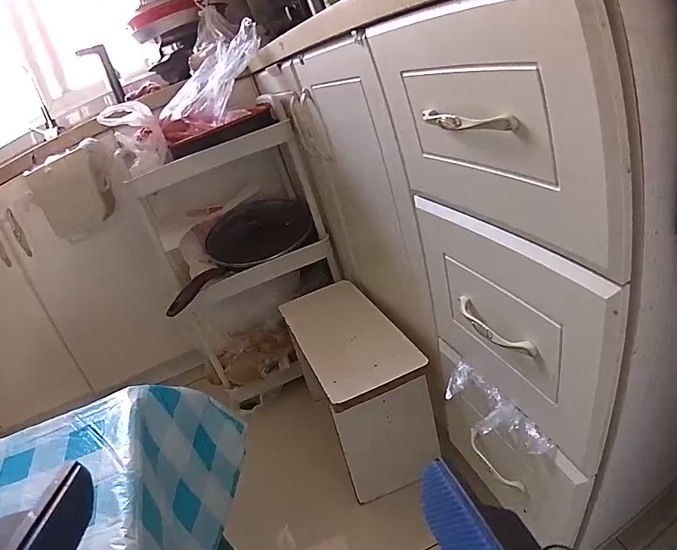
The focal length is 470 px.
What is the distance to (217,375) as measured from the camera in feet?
3.464

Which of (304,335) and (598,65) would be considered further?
(304,335)

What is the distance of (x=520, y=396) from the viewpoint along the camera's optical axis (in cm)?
49.6

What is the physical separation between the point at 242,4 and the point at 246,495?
147.6 cm

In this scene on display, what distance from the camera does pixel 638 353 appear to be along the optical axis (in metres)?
0.336

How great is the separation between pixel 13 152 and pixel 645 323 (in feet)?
5.991

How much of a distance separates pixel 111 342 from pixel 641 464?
1235 mm

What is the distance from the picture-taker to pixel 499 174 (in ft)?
1.317

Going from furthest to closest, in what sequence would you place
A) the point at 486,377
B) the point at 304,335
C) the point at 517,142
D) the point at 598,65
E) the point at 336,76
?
the point at 304,335, the point at 336,76, the point at 486,377, the point at 517,142, the point at 598,65

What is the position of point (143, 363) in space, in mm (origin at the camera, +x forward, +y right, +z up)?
(1218, -551, -243)

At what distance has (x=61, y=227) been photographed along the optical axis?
94.5cm

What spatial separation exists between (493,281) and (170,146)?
737 mm

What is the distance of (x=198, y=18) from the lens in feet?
3.835

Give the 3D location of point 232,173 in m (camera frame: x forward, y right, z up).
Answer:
(1.136, -0.259, 0.261)

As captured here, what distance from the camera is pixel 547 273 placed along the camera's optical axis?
15.16 inches

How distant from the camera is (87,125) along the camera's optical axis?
0.962 m

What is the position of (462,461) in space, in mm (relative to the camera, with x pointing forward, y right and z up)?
(801, 242, -338)

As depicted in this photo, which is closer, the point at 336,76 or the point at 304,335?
the point at 336,76

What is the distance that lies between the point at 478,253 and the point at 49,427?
56.1cm

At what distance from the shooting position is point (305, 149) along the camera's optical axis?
95.9 cm

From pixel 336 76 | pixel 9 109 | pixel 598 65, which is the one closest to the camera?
pixel 598 65

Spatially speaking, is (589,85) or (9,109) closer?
(589,85)

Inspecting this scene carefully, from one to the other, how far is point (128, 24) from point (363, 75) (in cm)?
103.7
